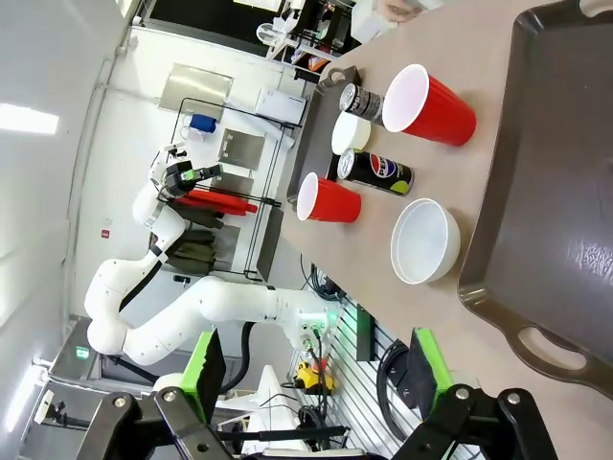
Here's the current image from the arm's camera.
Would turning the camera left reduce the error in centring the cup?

no

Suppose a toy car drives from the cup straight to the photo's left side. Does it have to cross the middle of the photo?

yes

